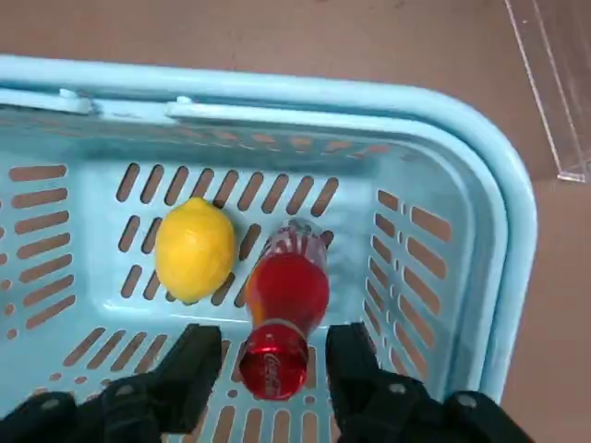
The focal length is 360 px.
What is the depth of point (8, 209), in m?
0.246
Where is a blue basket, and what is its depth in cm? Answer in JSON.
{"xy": [419, 188], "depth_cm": 19.5}
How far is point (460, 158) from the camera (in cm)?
13.2
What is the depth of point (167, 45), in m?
0.292
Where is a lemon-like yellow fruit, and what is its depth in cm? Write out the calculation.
Pixel: (196, 240)
Edges: (159, 279), (229, 220)
Apparent size = sqrt((229 - 159)^2 + (279 - 220)^2) = 92 px
Actual size ≈ 7.1 cm
Depth = focal length * actual size / apparent size = 360 * 7.1 / 92 = 27.8 cm
